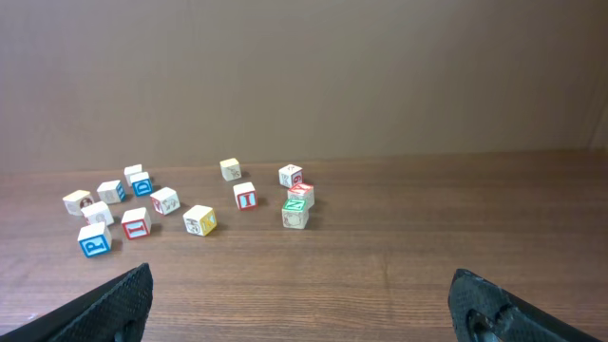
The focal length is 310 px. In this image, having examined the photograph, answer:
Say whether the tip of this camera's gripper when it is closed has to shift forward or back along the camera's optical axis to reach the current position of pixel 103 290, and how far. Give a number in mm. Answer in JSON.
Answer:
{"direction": "back", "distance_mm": 20}

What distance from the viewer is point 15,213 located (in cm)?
52.7

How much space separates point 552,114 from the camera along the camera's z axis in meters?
0.566

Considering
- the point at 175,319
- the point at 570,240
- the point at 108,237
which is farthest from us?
the point at 108,237

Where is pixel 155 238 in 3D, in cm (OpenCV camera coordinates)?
(-20.4, 9.6, 43.0)

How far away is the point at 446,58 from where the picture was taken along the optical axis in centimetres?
53.4

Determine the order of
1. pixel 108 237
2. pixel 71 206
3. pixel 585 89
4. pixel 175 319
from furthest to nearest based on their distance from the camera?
pixel 585 89 → pixel 71 206 → pixel 108 237 → pixel 175 319

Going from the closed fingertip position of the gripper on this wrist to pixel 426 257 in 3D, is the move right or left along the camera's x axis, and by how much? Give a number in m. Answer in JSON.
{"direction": "right", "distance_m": 0.145}

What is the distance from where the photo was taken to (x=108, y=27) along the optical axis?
540 mm

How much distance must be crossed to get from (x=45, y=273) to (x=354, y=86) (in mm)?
538

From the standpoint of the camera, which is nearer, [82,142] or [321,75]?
[321,75]

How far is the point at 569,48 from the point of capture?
20.31 inches

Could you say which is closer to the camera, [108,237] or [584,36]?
[108,237]

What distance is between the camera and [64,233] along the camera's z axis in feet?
1.513

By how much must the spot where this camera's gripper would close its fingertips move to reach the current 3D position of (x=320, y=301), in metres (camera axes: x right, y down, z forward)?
(0.020, 0.099, 0.218)

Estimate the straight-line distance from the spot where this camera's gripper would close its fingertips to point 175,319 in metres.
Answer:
0.272

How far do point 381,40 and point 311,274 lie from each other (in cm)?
40.5

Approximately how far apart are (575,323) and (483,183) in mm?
256

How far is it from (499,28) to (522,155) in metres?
0.234

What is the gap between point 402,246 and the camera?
376 mm

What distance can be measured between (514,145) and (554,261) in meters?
0.332

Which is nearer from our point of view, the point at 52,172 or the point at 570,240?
the point at 570,240

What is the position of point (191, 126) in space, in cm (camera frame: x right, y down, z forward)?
(-22.0, -8.7, 61.8)

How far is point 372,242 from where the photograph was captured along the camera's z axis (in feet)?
1.273

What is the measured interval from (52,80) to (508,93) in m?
0.858

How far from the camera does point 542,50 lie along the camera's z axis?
0.520m

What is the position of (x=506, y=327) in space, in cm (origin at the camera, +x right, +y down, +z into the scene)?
(4.7, 3.6, 7.0)
